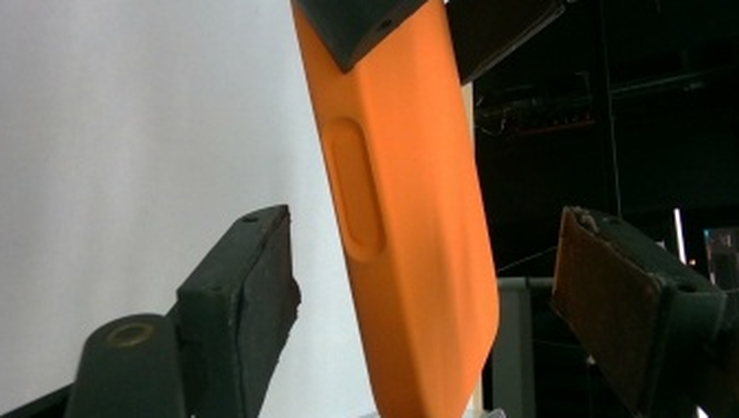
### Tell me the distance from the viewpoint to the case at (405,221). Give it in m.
~0.086m

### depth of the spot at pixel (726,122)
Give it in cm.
~162.4cm

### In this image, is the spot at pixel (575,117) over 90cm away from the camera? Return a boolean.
True

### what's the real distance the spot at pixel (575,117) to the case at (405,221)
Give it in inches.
~82.8in

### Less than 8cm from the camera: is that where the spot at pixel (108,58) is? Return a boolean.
False

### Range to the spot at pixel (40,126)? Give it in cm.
~16.0cm

